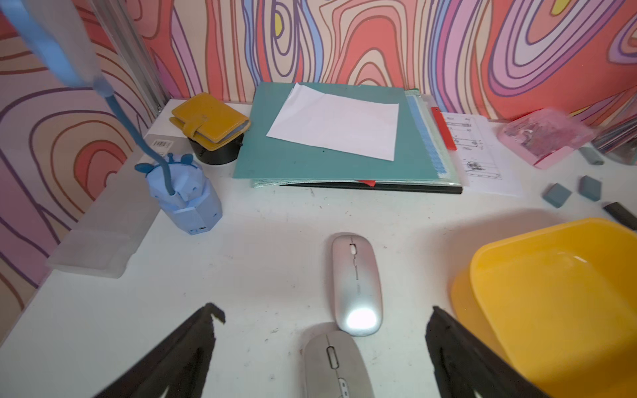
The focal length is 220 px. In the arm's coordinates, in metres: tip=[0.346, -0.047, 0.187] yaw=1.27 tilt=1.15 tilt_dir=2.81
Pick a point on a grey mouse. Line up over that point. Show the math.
Grey mouse: at (332, 364)
Where the gripper would land: (309, 357)
Offset right in the image ≈ 0.021 m
Offset up in the image ≈ -0.005 m
Image right, in the arm's axes = (cos(yaw), sin(yaw)) = (cos(1.27), sin(1.27)) = (0.296, 0.955)
Image up, in the arm's axes = (-sin(yaw), cos(yaw)) = (-0.955, 0.296)
Move = offset right × image right + offset up × image up = 0.021 × (0.296, 0.955) + (-0.005) × (-0.955, 0.296) = (0.011, 0.019) m
New position = tip + move = (0.346, -0.047) + (0.011, 0.019) = (0.357, -0.028) m
Length of the move = √(0.011² + 0.019²) = 0.022 m
Lined up before moving (within 0.02 m)? 0.022 ≥ 0.02, so no
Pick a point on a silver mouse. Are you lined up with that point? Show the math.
Silver mouse: at (357, 283)
Where the gripper would land: (309, 357)
Offset right in the image ≈ 0.054 m
Offset up in the image ≈ 0.067 m
Image right, in the arm's axes = (cos(yaw), sin(yaw)) = (cos(1.27), sin(1.27)) = (0.296, 0.955)
Image up, in the arm's axes = (-sin(yaw), cos(yaw)) = (-0.955, 0.296)
Move = offset right × image right + offset up × image up = 0.054 × (0.296, 0.955) + 0.067 × (-0.955, 0.296) = (-0.048, 0.071) m
New position = tip + move = (0.346, -0.047) + (-0.048, 0.071) = (0.298, 0.024) m
Length of the move = √((-0.048)² + 0.071²) = 0.086 m
Lined up (within 0.02 m)? 0.086 ≥ 0.02, so no
